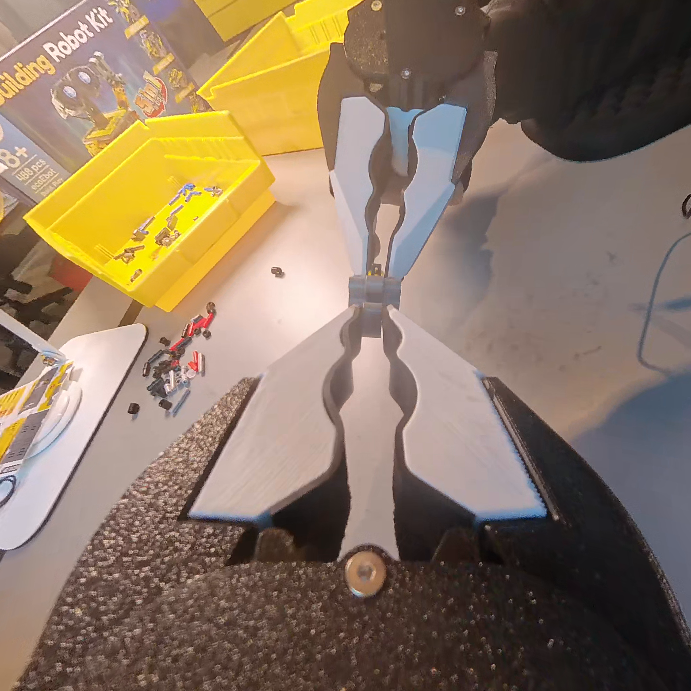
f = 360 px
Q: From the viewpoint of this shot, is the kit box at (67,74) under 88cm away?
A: yes
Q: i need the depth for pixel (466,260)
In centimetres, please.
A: Approximately 26.3cm.
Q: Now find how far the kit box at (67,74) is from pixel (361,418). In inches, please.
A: Straight line: 24.5in.
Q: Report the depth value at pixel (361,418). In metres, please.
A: 0.233m.
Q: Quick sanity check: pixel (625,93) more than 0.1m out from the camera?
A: yes
